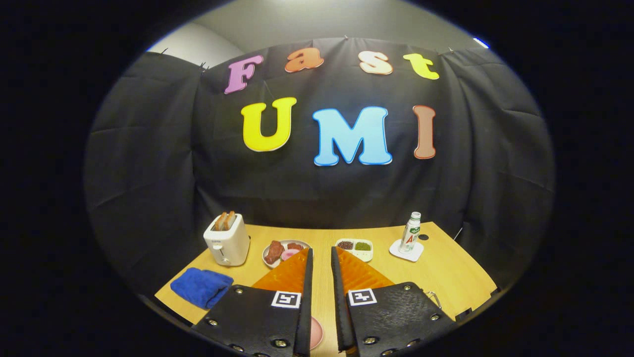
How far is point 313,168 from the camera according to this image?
674 mm

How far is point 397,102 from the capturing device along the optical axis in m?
0.578

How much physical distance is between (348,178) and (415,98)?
0.555 metres

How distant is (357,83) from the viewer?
1.891 ft

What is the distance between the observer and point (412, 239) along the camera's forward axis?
469 millimetres

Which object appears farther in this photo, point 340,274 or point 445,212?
point 445,212

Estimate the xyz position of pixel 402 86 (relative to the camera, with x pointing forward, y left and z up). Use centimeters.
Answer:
(55.3, -38.1, 52.9)

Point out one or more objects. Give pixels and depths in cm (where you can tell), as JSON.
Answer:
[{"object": "white coaster", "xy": [405, 251], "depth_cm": 47.9}, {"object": "bottle", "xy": [410, 232], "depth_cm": 47.1}, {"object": "divided dish", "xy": [356, 247], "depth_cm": 53.1}, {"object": "white toaster", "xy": [227, 240], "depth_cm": 38.2}, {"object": "wooden table", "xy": [446, 272]}, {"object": "blue cloth", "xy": [200, 286]}]

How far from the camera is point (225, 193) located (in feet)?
2.402

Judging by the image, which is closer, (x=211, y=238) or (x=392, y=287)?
(x=392, y=287)

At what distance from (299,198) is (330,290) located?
455mm

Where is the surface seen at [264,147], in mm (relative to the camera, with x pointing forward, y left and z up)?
(669, 248, 192)

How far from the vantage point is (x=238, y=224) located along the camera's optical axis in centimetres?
47.6

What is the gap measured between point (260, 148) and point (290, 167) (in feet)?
0.568

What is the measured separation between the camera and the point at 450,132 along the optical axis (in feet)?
1.900

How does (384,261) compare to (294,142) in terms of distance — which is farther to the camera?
(294,142)

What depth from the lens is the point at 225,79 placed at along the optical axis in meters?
0.608

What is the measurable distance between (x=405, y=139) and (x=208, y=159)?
97.3 cm
